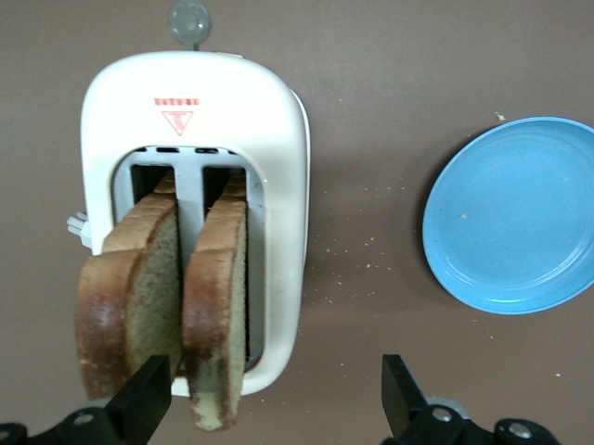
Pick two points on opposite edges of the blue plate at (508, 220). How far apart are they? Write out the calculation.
Real size ≈ 19.2 cm
Edges: (508, 123), (508, 313)
Size in the image = 313 − 123 = 190 px
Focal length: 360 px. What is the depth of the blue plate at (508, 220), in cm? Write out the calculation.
Distance = focal length × real size ÷ size in the image = 360 × 19.2 ÷ 190 = 36.4 cm
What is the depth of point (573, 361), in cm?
41.5
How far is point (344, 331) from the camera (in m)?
0.409
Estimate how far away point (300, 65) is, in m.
0.332
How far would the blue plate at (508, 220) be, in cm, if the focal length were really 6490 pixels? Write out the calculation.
Distance = focal length × real size ÷ size in the image = 6490 × 19.2 ÷ 190 = 655.8 cm
